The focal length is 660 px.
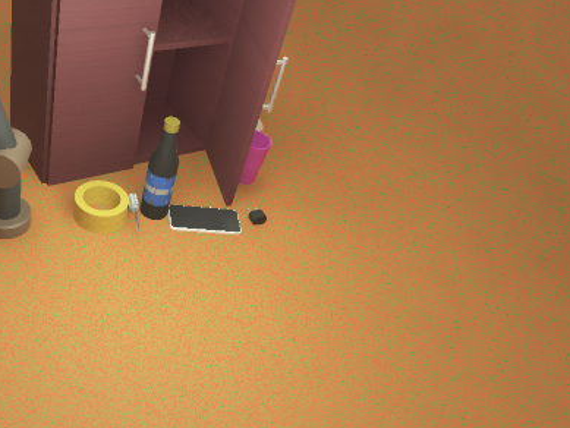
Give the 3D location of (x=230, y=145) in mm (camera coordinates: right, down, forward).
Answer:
(-120, -148, 1433)

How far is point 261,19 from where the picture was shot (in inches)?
50.27

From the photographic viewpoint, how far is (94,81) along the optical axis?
1241mm

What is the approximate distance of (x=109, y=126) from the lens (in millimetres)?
1340

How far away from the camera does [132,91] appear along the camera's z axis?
131.7 centimetres

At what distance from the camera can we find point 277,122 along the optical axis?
1788 millimetres

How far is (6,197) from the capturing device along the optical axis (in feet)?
3.806

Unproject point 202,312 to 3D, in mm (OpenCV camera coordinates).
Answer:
(-154, 184, 1219)

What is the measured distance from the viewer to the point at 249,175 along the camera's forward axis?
4.999ft

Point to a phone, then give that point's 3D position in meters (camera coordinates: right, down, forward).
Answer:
[204,220], at (-0.173, 0.014, 1.398)

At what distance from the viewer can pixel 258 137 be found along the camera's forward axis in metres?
1.527

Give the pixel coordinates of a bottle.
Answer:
(161, 173)
